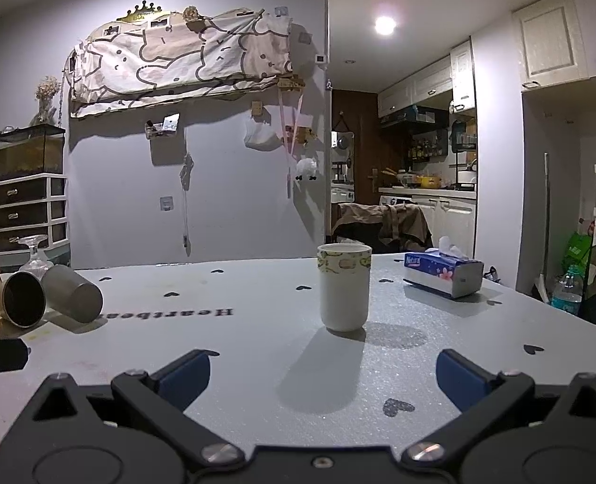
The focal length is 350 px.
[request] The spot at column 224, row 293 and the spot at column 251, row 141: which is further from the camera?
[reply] the spot at column 251, row 141
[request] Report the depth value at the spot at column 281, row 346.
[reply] ~0.388 m
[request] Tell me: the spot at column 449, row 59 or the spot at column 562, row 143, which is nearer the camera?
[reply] the spot at column 562, row 143
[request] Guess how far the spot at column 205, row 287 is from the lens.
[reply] ~0.630 m
